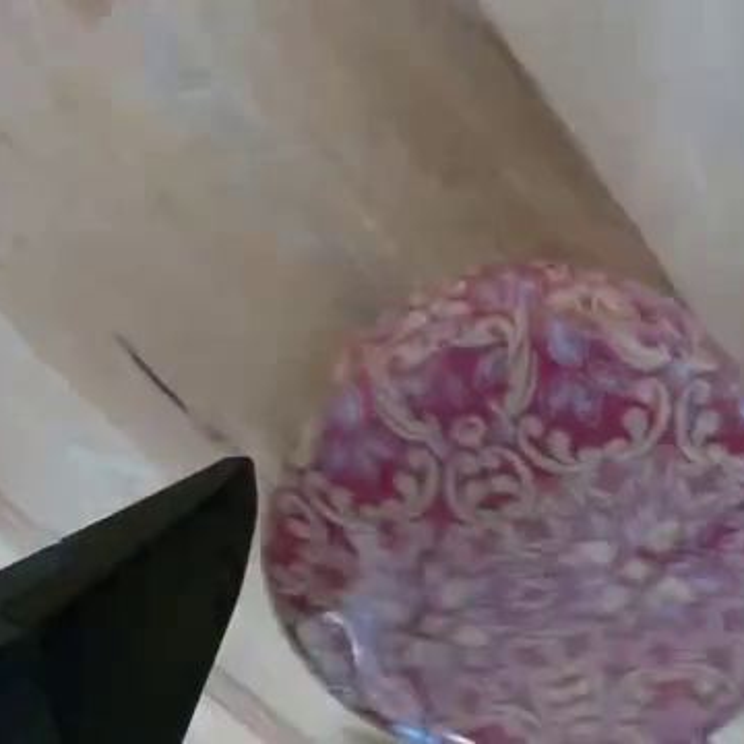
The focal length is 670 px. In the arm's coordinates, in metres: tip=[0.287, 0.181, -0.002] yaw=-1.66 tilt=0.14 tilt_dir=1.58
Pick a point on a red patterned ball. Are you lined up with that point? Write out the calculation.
Red patterned ball: at (546, 497)
Where the gripper would land: (503, 487)
Gap right in the image ≈ 0.007 m
Gap up in the image ≈ 0.017 m
Image right, in the arm's axes = (cos(yaw), sin(yaw)) = (cos(-1.66), sin(-1.66)) = (-0.089, -0.996)
Image up, in the arm's axes = (-sin(yaw), cos(yaw)) = (0.996, -0.089)
Move = gap right · image right + gap up · image up = 0.007 · (-0.089, -0.996) + 0.017 · (0.996, -0.089) = (0.016, -0.008) m
Target = tip + move = (0.287, 0.181) + (0.016, -0.008) = (0.303, 0.173) m
Distance to move = √(0.016² + (-0.008)²) = 0.018 m
Lined up (within 0.02 m)? 0.018 < 0.02, so yes
